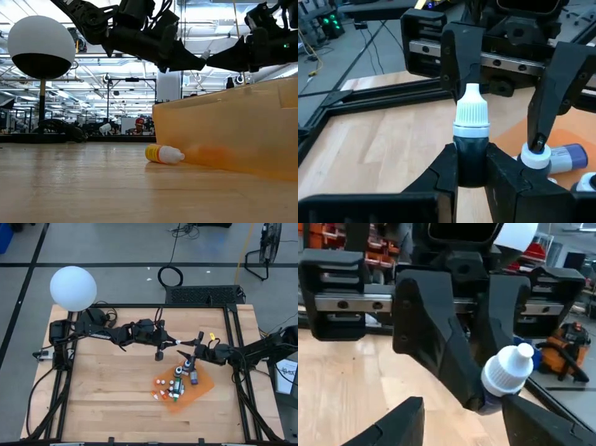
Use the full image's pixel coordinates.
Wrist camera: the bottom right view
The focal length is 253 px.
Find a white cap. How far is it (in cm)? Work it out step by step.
Pixel: (509, 372)
Edges: (491, 357), (525, 379)
Span in pixels = sqrt((525 - 491)^2 + (379 - 357)^2) = 40 px
True span: about 1.6 cm
Depth = focal length * true span / span in pixels = 253 * 1.6 / 40 = 10.1 cm
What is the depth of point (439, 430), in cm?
36.3
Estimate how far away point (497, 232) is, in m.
0.162
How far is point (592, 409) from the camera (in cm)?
219.4
